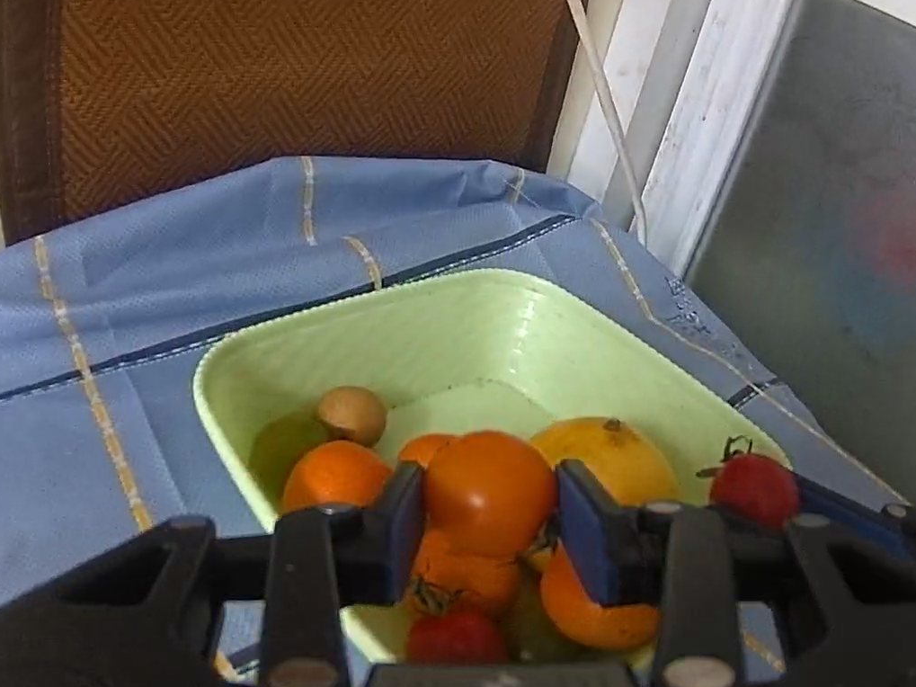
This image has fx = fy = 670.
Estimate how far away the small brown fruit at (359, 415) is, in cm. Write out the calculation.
Actual size ≈ 2.7 cm
Edge pixels: (318, 403), (386, 423)
Apparent size = √((386 − 318)² + (423 − 403)²) = 71 px
Depth = focal length × actual size ÷ apparent size = 670 × 2.7 ÷ 71 = 25.5 cm
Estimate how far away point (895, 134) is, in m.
0.361
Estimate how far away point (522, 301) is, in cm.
30.3
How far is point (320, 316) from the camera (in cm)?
24.7
